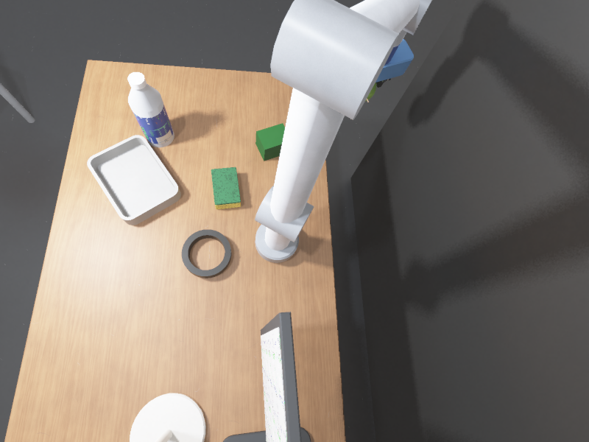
Euclidean the sponge at pixel 225,188–the bottle at pixel 149,111	21.6 centimeters.
the bottle at pixel 149,111 depth	68.8 centimeters.
the block at pixel 270,141 depth from viewpoint	79.3 centimeters.
more distant of pixel 325,99 / the sponge at pixel 225,188	The sponge at pixel 225,188.
